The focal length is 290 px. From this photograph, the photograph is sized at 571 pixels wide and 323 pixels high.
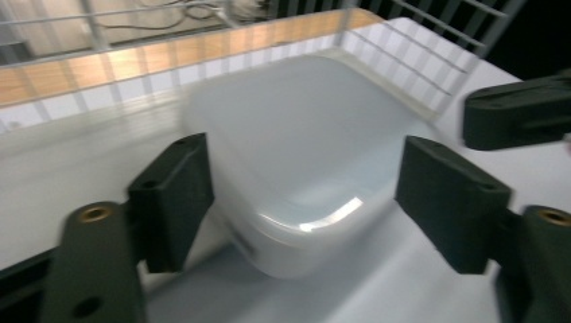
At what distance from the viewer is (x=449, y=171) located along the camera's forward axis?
0.084 meters

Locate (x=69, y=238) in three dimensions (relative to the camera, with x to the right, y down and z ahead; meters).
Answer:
(-0.048, 0.017, 0.064)

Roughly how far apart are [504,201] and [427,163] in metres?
0.025

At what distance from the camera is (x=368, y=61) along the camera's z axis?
15.27 inches

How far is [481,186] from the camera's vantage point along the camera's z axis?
0.243 feet

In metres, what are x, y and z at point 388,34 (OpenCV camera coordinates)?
(0.162, -0.201, 0.458)

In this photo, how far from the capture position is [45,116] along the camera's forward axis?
0.745 ft

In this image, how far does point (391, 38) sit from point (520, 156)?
250 mm

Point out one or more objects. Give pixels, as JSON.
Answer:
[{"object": "container", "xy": [303, 155]}]

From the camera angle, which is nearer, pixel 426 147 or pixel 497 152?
pixel 426 147

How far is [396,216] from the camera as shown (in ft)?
0.746

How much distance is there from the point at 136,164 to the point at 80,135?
55 mm

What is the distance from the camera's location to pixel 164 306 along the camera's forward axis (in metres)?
0.160

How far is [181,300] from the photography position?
163 mm

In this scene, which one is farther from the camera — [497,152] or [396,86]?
[396,86]

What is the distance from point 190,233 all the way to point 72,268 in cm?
3.6

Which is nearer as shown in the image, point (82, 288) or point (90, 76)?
point (82, 288)

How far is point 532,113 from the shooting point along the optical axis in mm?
142
